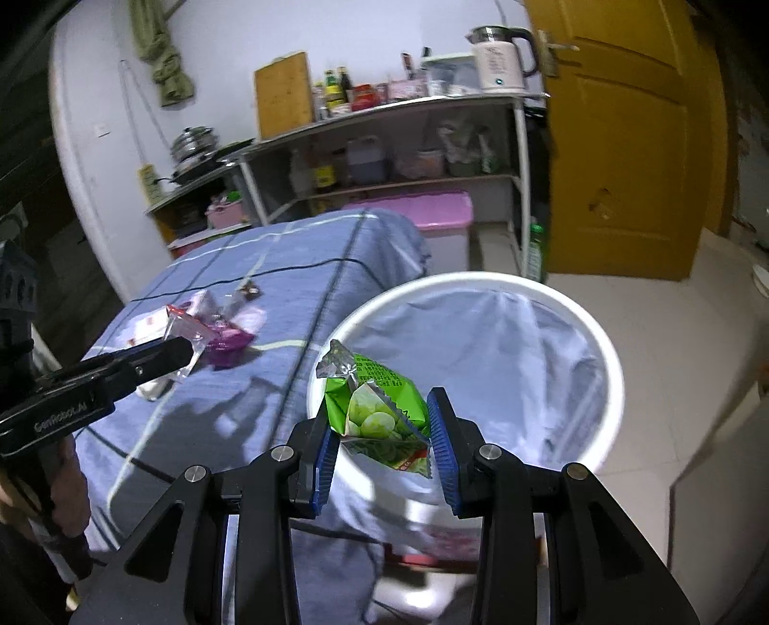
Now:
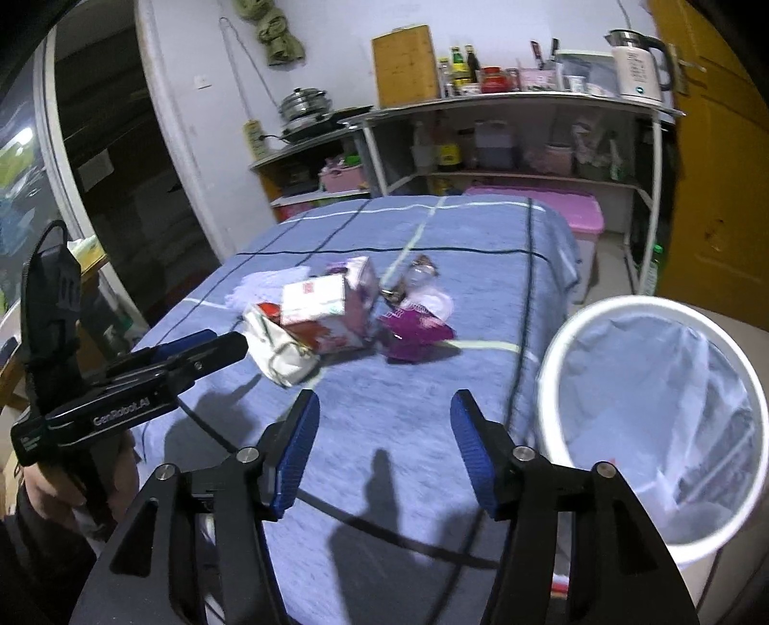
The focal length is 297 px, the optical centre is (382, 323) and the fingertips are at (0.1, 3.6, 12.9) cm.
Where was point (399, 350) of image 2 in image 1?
[215, 359]
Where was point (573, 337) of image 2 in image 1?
[357, 324]
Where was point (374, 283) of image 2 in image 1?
[210, 310]
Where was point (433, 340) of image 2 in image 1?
[234, 347]
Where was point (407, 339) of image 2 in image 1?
[214, 350]
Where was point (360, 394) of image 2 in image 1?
[195, 397]
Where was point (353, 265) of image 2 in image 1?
[197, 299]
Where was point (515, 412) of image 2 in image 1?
[293, 393]
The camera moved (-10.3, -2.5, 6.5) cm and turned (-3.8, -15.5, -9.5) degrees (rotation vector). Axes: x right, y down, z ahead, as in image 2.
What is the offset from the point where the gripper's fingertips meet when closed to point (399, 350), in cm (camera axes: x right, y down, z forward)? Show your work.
Same point in image 1: (215, 359)
Lens distortion: too large to triangulate
Depth ≈ 22.1 cm
Right of the camera = (x - centre x) × depth / focal length = (399 - 382) × 22.1 / 297 = 1.3 cm
Down from the camera = (y - centre y) × depth / focal length = (350 - 323) × 22.1 / 297 = 2.0 cm
Offset = (right, down, depth) - fingertips = (1.3, 2.0, 22.1) - (0.1, 3.6, 12.9) = (1.2, -1.6, 9.2) cm
If I closed now, would that point be between the fingertips? no
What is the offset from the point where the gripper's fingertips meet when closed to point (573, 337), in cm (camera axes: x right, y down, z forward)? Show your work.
Same point in image 1: (357, 324)
Lens distortion: too large to triangulate
Depth ≈ 20.5 cm
Right of the camera ≈ 15.5 cm
Down from the camera ≈ 1.1 cm
Offset = (right, down, depth) - fingertips = (15.5, 1.1, 20.5) - (0.1, 3.6, 12.9) = (15.4, -2.5, 7.6) cm
If I closed now, would that point be between the fingertips? no
